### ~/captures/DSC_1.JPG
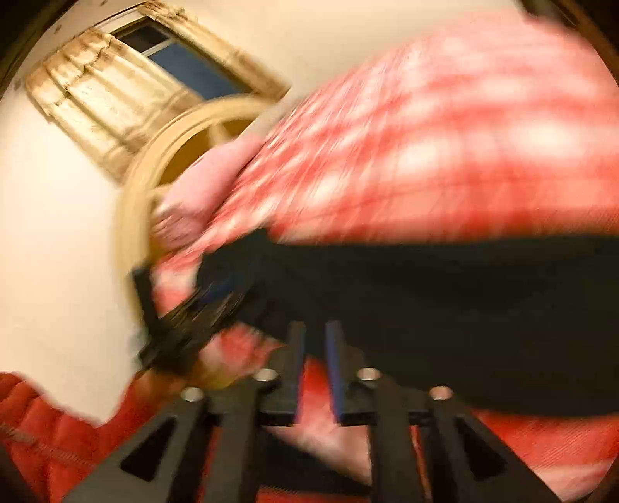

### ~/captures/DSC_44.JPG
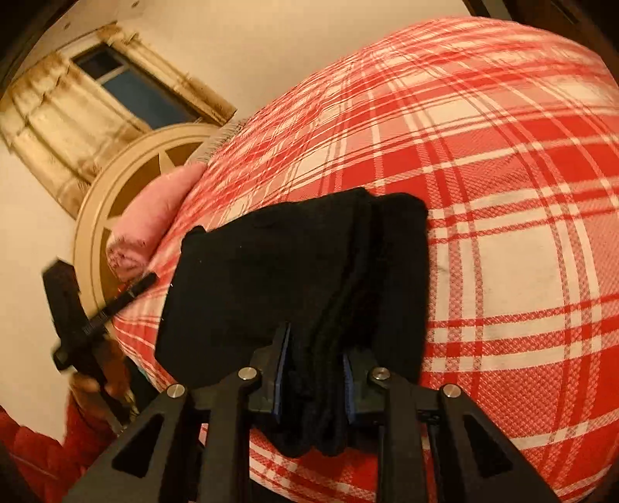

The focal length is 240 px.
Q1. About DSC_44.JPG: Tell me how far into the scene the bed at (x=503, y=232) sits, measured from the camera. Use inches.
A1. 3 in

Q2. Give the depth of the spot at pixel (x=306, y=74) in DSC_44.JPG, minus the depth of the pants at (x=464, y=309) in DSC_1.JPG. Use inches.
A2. 49 in

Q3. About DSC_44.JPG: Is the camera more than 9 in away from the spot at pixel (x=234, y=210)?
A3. yes

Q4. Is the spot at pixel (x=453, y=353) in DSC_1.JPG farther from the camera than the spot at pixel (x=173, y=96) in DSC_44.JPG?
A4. no

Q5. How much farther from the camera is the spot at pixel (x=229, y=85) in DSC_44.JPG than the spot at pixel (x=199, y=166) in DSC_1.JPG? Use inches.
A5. 24 in

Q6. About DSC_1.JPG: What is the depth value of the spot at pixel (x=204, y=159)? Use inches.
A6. 34 in

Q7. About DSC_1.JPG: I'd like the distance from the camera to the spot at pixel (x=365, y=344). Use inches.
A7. 7 in

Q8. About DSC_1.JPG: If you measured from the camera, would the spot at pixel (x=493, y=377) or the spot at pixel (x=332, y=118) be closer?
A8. the spot at pixel (x=493, y=377)

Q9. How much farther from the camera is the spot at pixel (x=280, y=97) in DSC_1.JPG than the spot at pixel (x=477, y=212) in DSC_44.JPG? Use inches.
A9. 57 in

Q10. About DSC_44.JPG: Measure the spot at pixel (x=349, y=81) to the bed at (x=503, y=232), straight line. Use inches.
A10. 19 in

